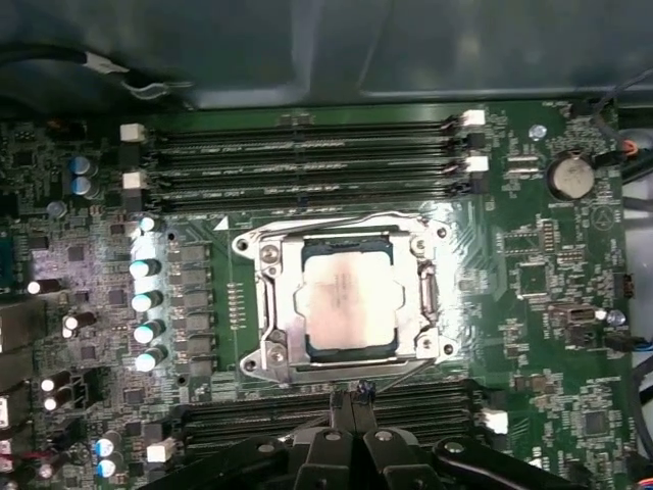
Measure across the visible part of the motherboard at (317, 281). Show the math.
Real size ≈ 14.5 cm
Edge pixels: (317, 109), (317, 418)
Apparent size = 418 - 109 = 309 px
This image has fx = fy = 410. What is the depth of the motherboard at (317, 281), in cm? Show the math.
Depth = focal length × real size / apparent size = 410 × 14.5 / 309 = 19.2 cm
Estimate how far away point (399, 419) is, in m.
0.191
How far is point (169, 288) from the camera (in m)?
0.186
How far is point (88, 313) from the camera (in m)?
0.181
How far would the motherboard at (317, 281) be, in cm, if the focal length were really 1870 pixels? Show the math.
Depth = focal length × real size / apparent size = 1870 × 14.5 / 309 = 87.8 cm
